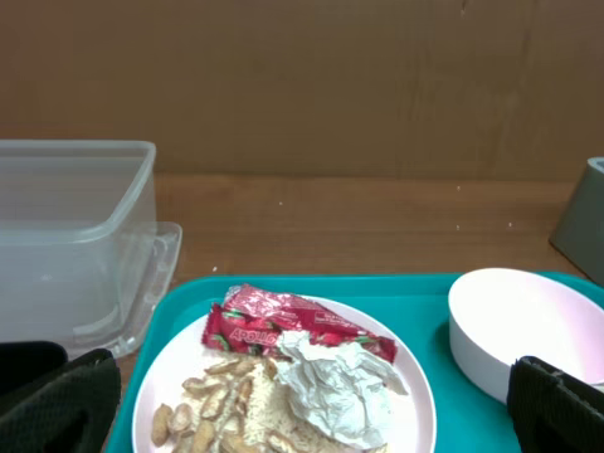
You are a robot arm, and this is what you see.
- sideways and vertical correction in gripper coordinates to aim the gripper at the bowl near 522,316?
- right by 17.3 centimetres, down by 14.5 centimetres
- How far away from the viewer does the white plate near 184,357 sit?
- 29.4 centimetres
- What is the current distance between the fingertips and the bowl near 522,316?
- 30.3 centimetres
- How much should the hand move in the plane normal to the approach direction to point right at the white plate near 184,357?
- left by 9.5 centimetres, down by 14.1 centimetres
